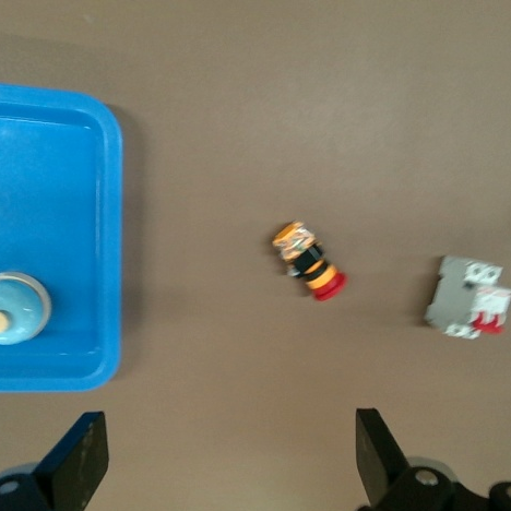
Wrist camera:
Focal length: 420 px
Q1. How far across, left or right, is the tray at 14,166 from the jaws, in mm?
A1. 198 mm to the left

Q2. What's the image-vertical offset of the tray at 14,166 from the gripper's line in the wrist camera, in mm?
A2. 120 mm up

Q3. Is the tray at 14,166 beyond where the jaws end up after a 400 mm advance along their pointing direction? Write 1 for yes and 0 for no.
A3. 0

